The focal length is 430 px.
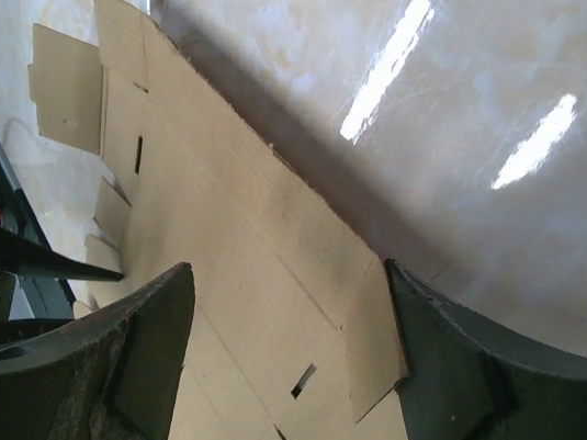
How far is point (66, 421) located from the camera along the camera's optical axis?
0.214ft

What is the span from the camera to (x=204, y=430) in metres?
0.288

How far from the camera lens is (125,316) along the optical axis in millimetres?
95

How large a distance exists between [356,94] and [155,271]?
196 millimetres

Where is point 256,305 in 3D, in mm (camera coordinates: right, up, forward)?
(-19, -44, 221)

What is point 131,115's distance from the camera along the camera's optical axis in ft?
0.890

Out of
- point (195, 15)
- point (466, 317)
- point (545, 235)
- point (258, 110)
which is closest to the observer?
point (466, 317)

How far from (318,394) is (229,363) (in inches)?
2.77

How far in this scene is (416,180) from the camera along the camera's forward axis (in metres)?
0.151

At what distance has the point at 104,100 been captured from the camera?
28.9 centimetres

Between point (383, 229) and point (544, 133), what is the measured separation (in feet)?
0.211

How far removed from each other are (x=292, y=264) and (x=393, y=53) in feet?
0.321

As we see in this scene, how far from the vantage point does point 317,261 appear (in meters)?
0.183

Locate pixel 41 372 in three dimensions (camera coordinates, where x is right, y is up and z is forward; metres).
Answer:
(-0.036, -0.022, 0.061)

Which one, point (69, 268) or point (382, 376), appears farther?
point (69, 268)

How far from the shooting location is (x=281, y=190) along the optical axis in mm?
190

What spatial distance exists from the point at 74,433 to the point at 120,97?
249mm

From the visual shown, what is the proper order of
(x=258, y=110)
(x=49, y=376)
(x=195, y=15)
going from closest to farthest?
(x=49, y=376) < (x=258, y=110) < (x=195, y=15)

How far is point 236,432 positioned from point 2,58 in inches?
19.00

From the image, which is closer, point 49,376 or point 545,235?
point 49,376

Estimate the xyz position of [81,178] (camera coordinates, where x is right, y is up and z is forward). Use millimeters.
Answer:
(-184, 36, 374)

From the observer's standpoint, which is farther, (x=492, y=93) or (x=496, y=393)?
(x=492, y=93)

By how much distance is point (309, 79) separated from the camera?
0.176m
